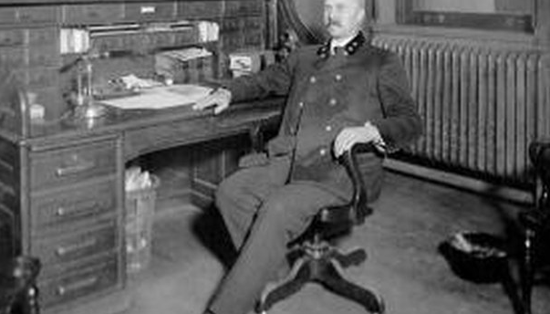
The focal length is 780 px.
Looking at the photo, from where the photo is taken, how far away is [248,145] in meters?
4.39

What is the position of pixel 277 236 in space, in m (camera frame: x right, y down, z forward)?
(0.01, 0.30, 2.89)

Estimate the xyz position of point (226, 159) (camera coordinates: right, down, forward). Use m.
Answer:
(-0.27, 0.01, 4.36)

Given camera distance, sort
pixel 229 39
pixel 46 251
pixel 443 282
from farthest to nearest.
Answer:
pixel 229 39, pixel 443 282, pixel 46 251

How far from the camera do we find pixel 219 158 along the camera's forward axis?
4.36 metres

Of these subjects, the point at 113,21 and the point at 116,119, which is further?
the point at 113,21

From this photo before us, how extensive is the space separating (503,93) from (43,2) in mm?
2595

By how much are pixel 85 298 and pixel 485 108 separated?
2.65 m

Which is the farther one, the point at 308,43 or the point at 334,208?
the point at 308,43

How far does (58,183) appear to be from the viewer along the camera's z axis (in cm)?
281

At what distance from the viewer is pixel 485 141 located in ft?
15.1

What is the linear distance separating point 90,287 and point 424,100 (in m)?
2.66

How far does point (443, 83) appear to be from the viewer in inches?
187

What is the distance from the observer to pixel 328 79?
3.30 metres

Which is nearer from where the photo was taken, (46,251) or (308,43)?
(46,251)

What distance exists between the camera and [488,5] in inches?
188

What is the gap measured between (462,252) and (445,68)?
158 centimetres

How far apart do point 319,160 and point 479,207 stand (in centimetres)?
176

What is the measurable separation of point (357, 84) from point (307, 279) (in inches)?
33.2

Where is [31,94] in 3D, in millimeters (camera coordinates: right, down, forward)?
(-959, -246, 3024)

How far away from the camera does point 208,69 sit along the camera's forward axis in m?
3.97

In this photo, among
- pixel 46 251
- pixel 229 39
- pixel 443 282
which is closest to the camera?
pixel 46 251

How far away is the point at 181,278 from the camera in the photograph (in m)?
3.48
